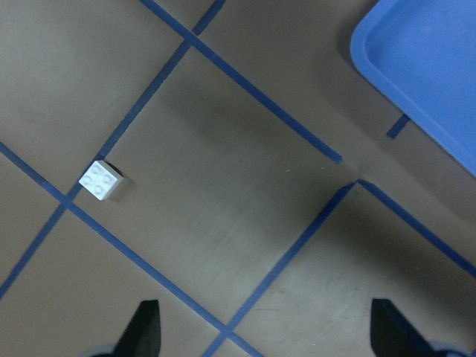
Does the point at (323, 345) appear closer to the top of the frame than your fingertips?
No.
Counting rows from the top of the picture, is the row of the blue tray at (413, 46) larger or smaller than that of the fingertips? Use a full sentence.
The row number is smaller for the blue tray at (413, 46).
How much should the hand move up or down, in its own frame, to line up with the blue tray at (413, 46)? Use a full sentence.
The up/down move of the end effector in its own frame that lines it up with the blue tray at (413, 46) is 18 cm up.
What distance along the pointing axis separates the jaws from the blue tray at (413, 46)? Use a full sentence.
Looking down the gripper's axis, the fingertips are behind the blue tray at (413, 46) by 23 cm.
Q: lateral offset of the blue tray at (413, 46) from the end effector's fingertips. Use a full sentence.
The TCP must translate sideways to align with the blue tray at (413, 46), by 18 cm to the right.
